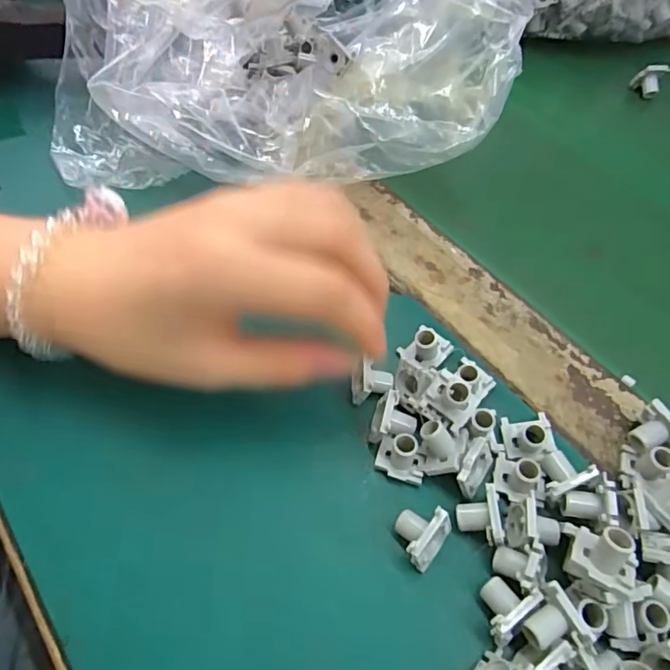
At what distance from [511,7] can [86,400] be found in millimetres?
296

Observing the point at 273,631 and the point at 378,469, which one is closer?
the point at 273,631

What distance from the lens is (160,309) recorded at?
18.1 centimetres

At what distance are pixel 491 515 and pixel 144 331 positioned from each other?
147 mm

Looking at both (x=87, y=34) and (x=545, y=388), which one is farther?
(x=87, y=34)

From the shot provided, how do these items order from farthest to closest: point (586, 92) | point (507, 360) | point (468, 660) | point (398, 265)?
point (586, 92) > point (398, 265) > point (507, 360) > point (468, 660)

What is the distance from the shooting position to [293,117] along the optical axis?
0.984 ft

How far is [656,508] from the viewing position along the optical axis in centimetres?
20.4

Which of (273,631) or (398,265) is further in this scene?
(398,265)

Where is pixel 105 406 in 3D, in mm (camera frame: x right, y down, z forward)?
(-106, 33, 246)

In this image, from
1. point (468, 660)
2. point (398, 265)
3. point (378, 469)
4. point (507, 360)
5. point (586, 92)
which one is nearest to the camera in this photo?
point (468, 660)

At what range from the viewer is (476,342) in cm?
25.9

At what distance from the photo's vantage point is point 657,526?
205 mm

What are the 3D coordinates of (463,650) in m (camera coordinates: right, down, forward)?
(0.046, 0.112, 0.192)

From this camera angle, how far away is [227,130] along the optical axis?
0.308 meters

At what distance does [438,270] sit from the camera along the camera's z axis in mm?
283

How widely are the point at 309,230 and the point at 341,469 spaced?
10.5 cm

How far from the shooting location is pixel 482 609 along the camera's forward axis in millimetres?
198

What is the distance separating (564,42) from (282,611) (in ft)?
1.475

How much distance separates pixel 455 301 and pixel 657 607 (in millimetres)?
149

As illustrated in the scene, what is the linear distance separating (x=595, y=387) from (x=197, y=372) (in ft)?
0.589

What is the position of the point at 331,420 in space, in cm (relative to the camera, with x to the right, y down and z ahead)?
(-0.2, 3.8, 23.9)

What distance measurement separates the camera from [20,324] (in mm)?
201
